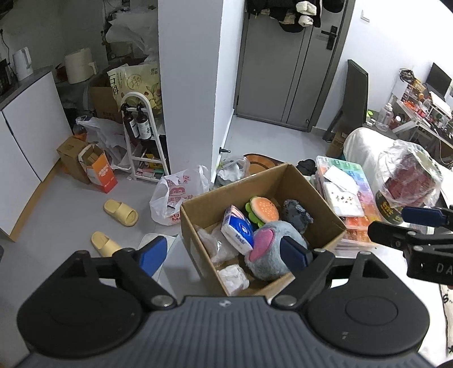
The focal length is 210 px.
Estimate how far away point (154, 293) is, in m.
0.063
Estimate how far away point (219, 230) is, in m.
0.313
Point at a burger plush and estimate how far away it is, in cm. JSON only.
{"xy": [263, 209], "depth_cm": 34.6}
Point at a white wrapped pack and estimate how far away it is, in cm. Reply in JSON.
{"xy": [234, 279], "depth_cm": 27.9}
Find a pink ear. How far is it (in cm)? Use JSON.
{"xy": [263, 244], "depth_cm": 28.2}
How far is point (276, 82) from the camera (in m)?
1.583
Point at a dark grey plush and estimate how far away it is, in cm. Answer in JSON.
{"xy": [296, 215], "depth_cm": 34.7}
